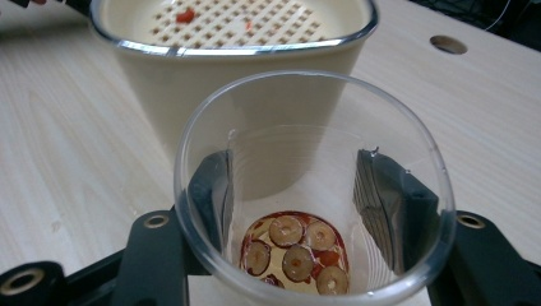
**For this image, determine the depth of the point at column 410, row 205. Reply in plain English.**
Its depth is about 2.8 inches.

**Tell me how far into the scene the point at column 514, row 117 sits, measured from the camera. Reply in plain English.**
11.5 inches from the camera.

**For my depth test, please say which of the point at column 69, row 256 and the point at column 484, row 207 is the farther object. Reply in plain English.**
The point at column 484, row 207 sits farther back.

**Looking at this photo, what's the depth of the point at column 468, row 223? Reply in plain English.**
Close to 2.7 inches.

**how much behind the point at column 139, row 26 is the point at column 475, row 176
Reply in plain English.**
2.9 inches.

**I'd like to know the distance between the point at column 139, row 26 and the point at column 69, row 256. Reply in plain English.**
Estimated: 6.1 inches.

